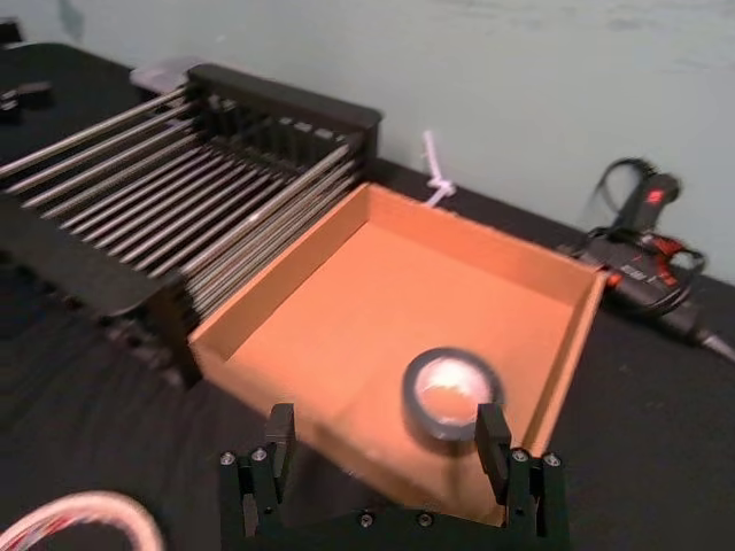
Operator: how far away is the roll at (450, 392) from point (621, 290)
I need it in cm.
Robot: 14.9
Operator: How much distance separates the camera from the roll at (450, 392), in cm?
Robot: 28.7
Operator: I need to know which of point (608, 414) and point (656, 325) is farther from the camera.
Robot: point (656, 325)
